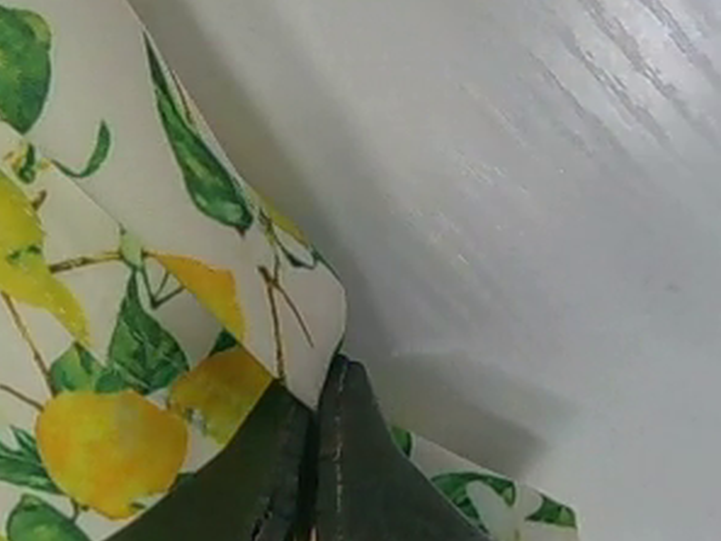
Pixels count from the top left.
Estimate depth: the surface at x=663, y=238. Around 5.7 inches.
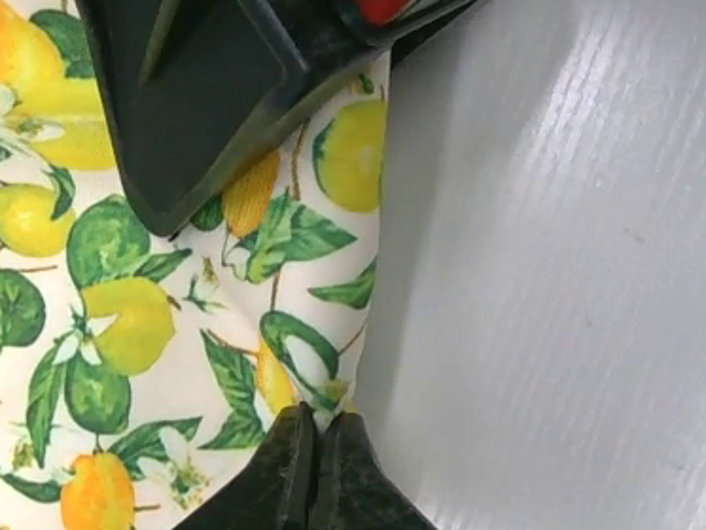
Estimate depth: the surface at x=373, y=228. Around 6.1 inches.
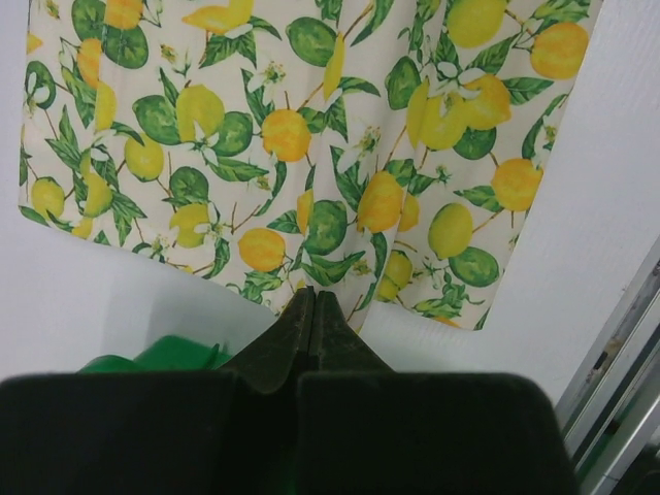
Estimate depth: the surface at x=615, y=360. Around 7.9 inches.
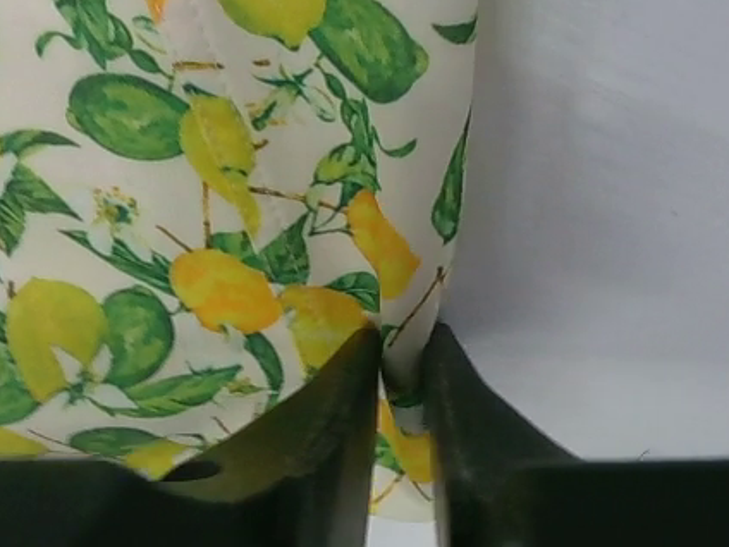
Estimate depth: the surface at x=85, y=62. Around 4.5 inches.
